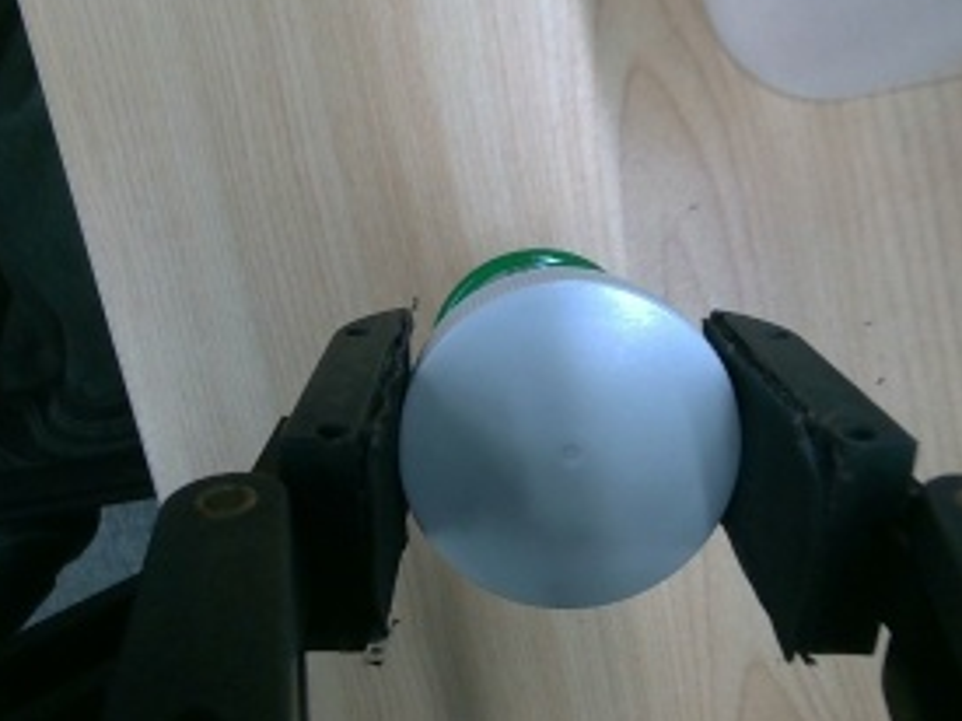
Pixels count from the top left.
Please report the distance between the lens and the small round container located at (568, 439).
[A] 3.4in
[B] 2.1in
A

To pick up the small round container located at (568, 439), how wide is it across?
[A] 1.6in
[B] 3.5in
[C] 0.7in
A

